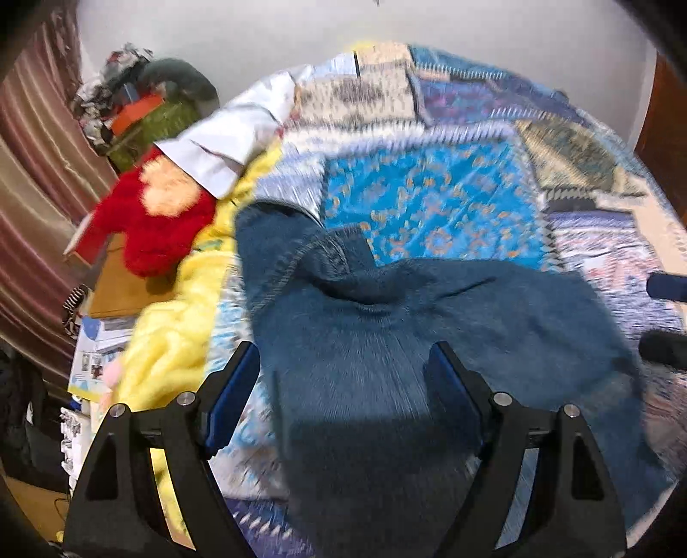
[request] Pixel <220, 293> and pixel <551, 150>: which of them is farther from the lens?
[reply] pixel <551, 150>
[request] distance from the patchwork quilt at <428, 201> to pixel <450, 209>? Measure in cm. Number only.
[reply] 2.7
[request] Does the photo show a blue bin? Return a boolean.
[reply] False
